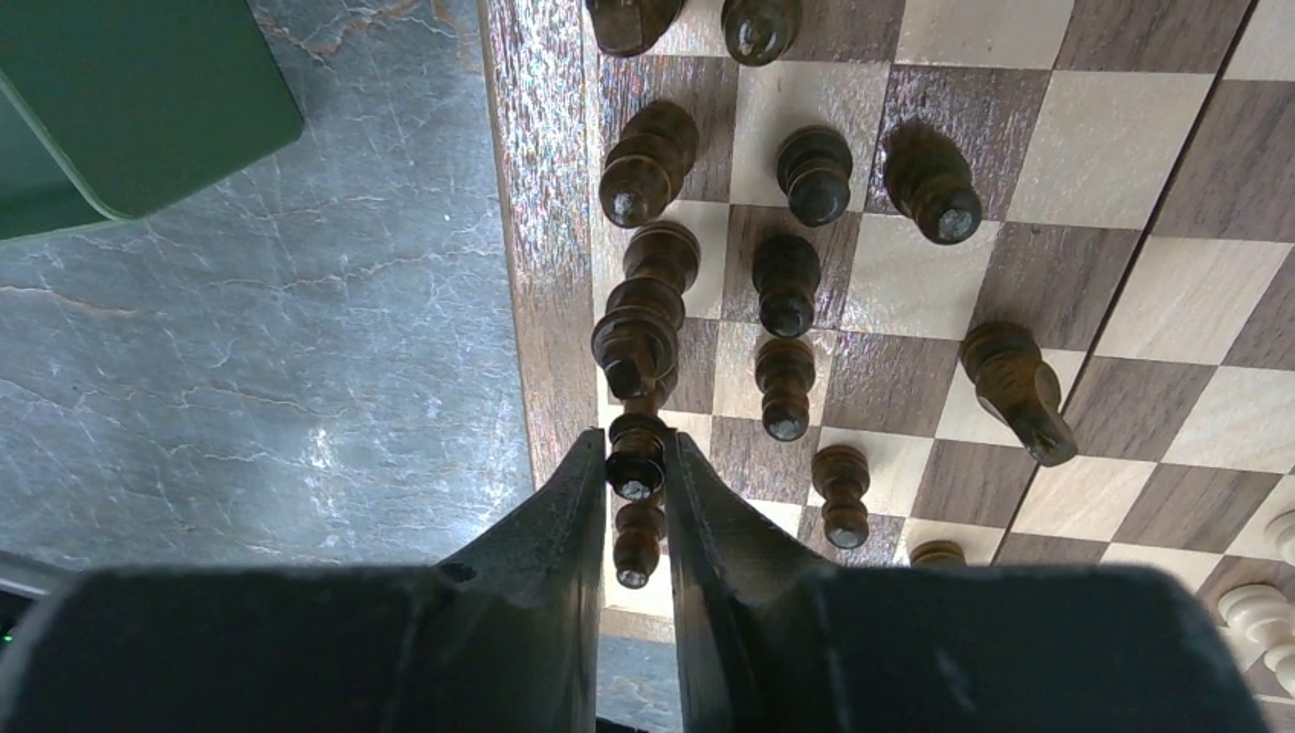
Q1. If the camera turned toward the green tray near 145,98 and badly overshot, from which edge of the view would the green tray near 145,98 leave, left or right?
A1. right

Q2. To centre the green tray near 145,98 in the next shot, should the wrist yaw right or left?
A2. left

